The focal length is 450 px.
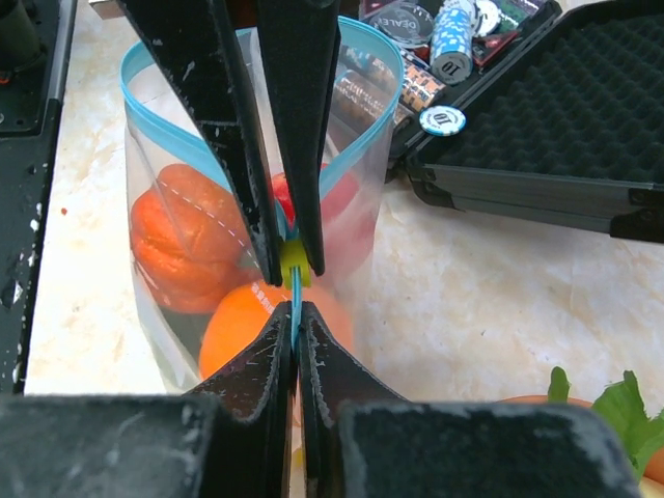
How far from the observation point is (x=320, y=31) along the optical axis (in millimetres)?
86

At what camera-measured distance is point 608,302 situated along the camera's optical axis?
16.43 inches

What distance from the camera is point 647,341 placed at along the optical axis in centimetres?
40.4

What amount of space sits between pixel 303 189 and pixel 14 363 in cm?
32.4

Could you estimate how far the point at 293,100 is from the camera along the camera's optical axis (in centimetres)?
9.5

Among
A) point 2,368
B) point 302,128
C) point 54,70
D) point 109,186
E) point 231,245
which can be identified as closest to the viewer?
point 302,128

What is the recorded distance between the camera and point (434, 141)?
400mm

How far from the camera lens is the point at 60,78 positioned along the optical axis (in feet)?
1.458

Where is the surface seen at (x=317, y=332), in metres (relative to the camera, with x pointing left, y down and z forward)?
(0.004, 0.022, 0.116)

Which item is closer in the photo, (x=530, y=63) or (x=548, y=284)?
(x=548, y=284)

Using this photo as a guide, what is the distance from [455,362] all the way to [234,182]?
312mm

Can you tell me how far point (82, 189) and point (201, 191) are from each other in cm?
26.6

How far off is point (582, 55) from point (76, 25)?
54.6 cm

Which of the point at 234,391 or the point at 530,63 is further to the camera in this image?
the point at 530,63

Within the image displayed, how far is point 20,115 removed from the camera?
0.407 metres

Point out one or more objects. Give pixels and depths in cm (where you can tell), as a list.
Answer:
- zipper (127, 103)
- slider (292, 259): 12.4 cm

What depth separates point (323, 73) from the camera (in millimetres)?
92

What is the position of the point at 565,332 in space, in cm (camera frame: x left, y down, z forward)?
(-20.2, 7.3, 39.7)
